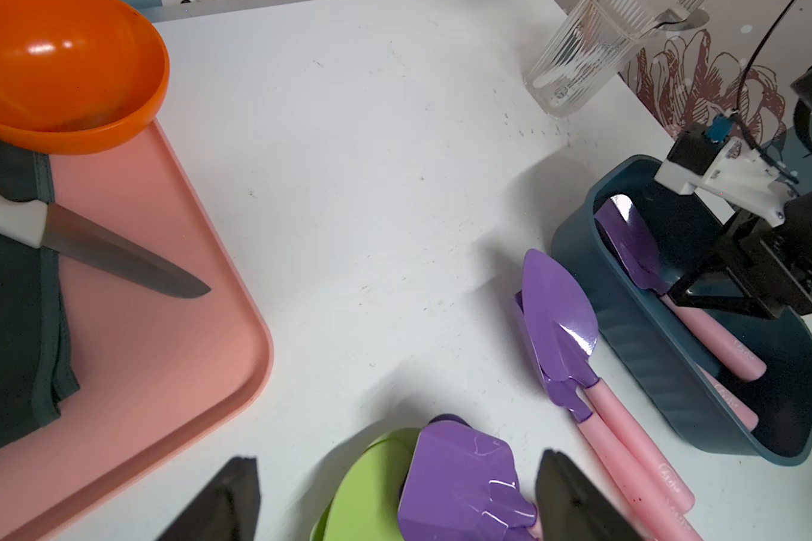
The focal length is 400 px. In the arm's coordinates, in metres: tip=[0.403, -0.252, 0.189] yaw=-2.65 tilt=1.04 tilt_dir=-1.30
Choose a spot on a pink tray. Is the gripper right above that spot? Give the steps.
Pink tray: at (168, 360)
Spot straight below the gripper: (297, 484)
Error right in the image: about -0.082 m
Error up in the image: about 0.059 m
Image right, in the arm's axes = (cos(yaw), sin(yaw)) = (cos(-2.65), sin(-2.65)) = (-0.882, -0.472)
Image up, in the arm's axes = (-sin(yaw), cos(yaw)) = (0.472, -0.882)
Move = error right * image right + error up * image up = -0.082 * (-0.882, -0.472) + 0.059 * (0.472, -0.882) = (0.100, -0.013) m
New position = tip + move = (0.403, -0.252) + (0.100, -0.013) = (0.503, -0.265) m
Length of the move = sqrt(0.100^2 + (-0.013)^2) = 0.101 m
Lined up (within 0.02 m)? 0.101 >= 0.02, so no
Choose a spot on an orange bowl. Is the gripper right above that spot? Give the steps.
Orange bowl: at (44, 59)
Spot straight below the gripper: (297, 484)
Error right in the image: about -0.192 m
Error up in the image: about 0.218 m
Image right, in the arm's axes = (cos(yaw), sin(yaw)) = (cos(-2.65), sin(-2.65)) = (-0.882, -0.472)
Image up, in the arm's axes = (-sin(yaw), cos(yaw)) = (0.472, -0.882)
Move = error right * image right + error up * image up = -0.192 * (-0.882, -0.472) + 0.218 * (0.472, -0.882) = (0.272, -0.102) m
New position = tip + move = (0.403, -0.252) + (0.272, -0.102) = (0.675, -0.354) m
Length of the move = sqrt(0.272^2 + (-0.102)^2) = 0.290 m
Lined up (within 0.02 m)? 0.290 >= 0.02, so no
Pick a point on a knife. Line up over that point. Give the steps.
Knife: at (36, 223)
Spot straight below the gripper: (297, 484)
Error right in the image: about -0.165 m
Error up in the image: about 0.120 m
Image right, in the arm's axes = (cos(yaw), sin(yaw)) = (cos(-2.65), sin(-2.65)) = (-0.882, -0.472)
Image up, in the arm's axes = (-sin(yaw), cos(yaw)) = (0.472, -0.882)
Move = error right * image right + error up * image up = -0.165 * (-0.882, -0.472) + 0.120 * (0.472, -0.882) = (0.202, -0.028) m
New position = tip + move = (0.403, -0.252) + (0.202, -0.028) = (0.605, -0.280) m
Length of the move = sqrt(0.202^2 + (-0.028)^2) = 0.204 m
Lined up already (within 0.02 m)? 0.204 >= 0.02, so no
